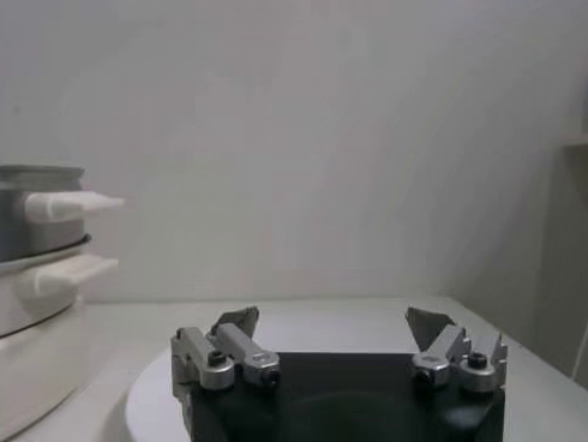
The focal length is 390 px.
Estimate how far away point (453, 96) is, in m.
0.69
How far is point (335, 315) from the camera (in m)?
0.61
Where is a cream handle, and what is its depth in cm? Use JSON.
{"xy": [51, 205], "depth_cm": 30.8}
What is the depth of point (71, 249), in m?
0.35
